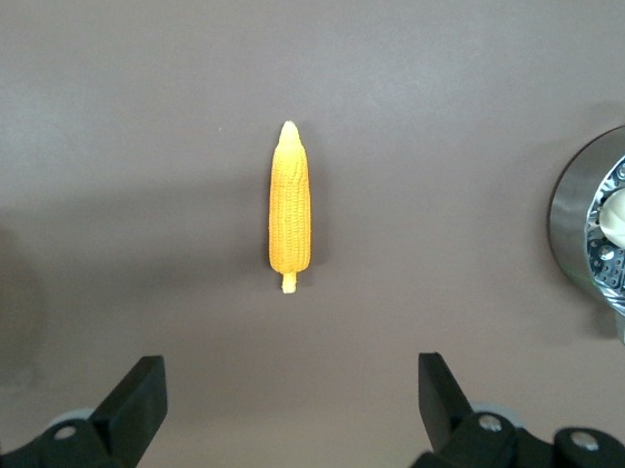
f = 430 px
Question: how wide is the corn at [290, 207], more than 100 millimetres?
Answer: no

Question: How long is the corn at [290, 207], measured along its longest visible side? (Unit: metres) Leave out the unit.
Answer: 0.213

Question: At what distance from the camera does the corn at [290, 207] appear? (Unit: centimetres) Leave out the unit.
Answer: 50.1

